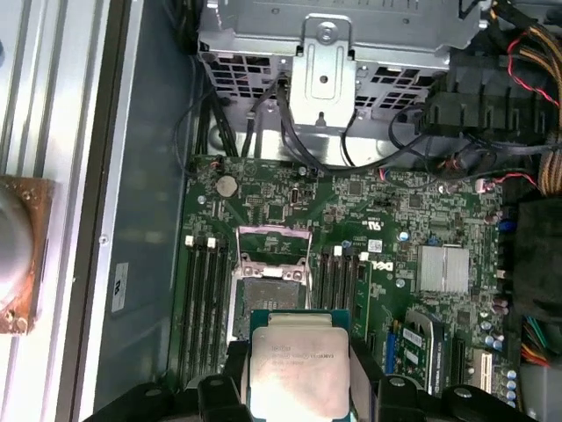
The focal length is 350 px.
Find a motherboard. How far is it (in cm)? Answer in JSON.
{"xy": [270, 242], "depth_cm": 33.1}
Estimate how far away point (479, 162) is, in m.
0.336
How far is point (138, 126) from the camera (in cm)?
21.0
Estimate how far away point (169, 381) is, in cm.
31.8
